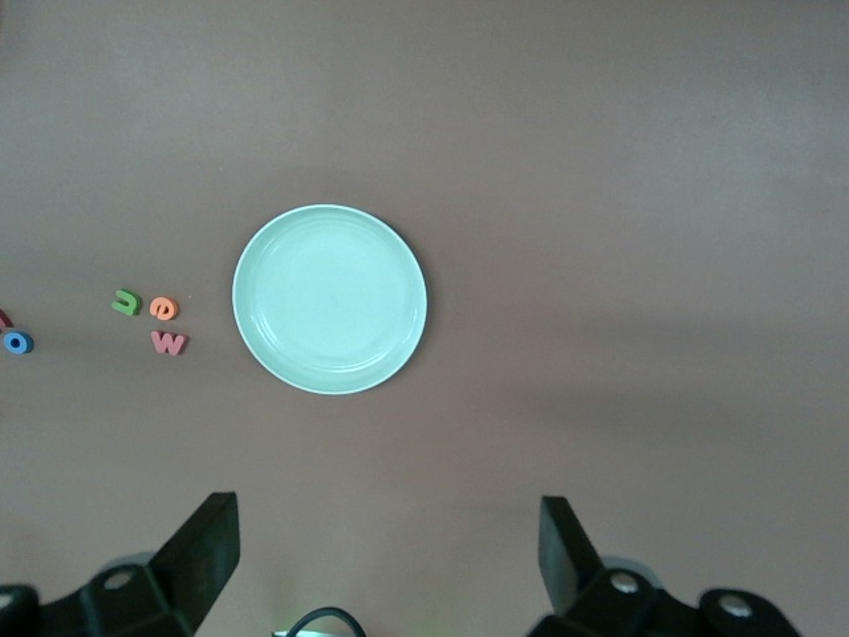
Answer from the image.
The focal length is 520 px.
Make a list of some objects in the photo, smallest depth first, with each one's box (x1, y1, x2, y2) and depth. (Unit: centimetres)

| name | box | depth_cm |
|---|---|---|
| turquoise plate | [232, 204, 427, 394] | 54.6 |
| orange letter | [150, 297, 179, 321] | 55.1 |
| pink letter | [151, 330, 188, 356] | 56.1 |
| blue letter | [3, 330, 33, 354] | 56.4 |

